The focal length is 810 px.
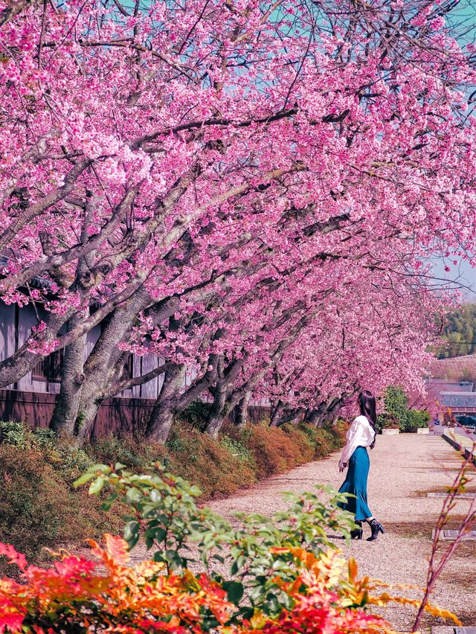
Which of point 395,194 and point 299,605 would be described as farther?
point 395,194

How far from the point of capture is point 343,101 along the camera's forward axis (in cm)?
1084

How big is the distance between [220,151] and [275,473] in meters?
13.9

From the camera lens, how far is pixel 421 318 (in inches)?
944

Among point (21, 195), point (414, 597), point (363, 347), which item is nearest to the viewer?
point (414, 597)

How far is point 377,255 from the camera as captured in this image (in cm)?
1986

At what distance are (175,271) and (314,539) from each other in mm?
10085

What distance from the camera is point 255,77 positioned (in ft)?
42.9

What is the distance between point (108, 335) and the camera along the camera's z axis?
42.3ft

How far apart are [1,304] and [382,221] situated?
7.94 m

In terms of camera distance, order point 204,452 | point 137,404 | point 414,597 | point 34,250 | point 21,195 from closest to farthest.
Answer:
1. point 414,597
2. point 21,195
3. point 34,250
4. point 204,452
5. point 137,404

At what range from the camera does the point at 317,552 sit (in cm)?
356

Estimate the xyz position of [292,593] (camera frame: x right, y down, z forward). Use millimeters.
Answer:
(218, 1101, 3229)

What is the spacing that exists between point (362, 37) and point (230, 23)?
233 centimetres

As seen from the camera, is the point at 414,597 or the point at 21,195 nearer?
the point at 414,597

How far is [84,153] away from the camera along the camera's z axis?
7.70 metres

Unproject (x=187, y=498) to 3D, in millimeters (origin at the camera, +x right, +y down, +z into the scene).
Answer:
(-212, 769, 3426)

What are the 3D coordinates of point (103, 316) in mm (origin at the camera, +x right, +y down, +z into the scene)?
(-1846, -5, 11078)

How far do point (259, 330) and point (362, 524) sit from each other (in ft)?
26.9

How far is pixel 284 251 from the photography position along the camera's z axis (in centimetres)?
1703

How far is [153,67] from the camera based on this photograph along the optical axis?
1152 cm

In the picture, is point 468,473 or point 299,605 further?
point 468,473

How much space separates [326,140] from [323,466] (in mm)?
19451
